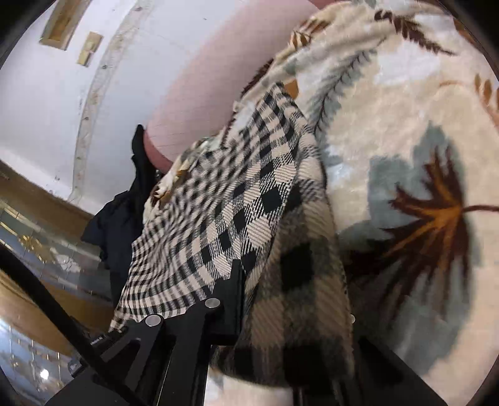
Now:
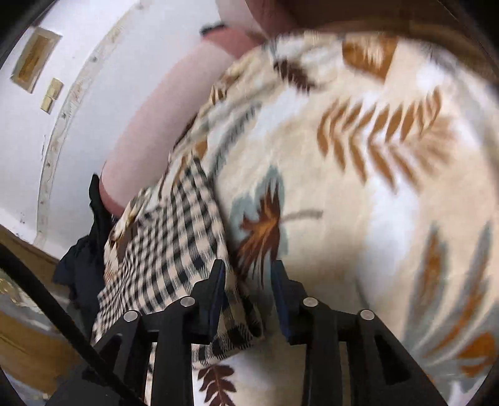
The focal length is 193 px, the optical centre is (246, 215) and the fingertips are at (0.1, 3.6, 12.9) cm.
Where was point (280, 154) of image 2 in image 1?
[442, 111]
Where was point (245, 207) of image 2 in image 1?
[398, 174]
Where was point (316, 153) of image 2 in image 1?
[492, 127]
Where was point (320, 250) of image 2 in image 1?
out of view
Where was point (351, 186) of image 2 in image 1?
out of view
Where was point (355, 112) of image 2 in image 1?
out of view
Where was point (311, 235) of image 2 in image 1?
out of view
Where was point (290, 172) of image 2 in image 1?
[464, 141]
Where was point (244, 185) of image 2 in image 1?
[388, 141]
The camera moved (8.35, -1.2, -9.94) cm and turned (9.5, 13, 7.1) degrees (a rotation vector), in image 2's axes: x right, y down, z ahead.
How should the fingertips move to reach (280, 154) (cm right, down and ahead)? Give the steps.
Match in image 1: (442, 111)
Lens distortion: too large to triangulate
Depth ≈ 22.2 cm
Right of the camera ≈ 4.1 cm
Down from the camera ≈ -7.3 cm
From the fingertips = (right, down, depth) - fingertips = (4.1, -7.3, 22.2) - (0.1, 3.6, 12.9) = (4.0, -10.9, 9.3) cm
Between the fingers? no
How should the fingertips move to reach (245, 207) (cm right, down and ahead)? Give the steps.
Match in image 1: (398, 174)
Lens distortion: too large to triangulate
Depth ≈ 23.2 cm
Right of the camera = (x - centre x) · depth / focal length = (245 - 246) · 23.2 / 193 = -0.1 cm
Down from the camera = (y - centre y) · depth / focal length = (207 - 215) · 23.2 / 193 = -1.0 cm
From the fingertips = (right, down, depth) - fingertips = (-0.1, -1.0, 23.2) - (0.1, 3.6, 12.9) = (-0.2, -4.6, 10.3) cm
Between the fingers? no
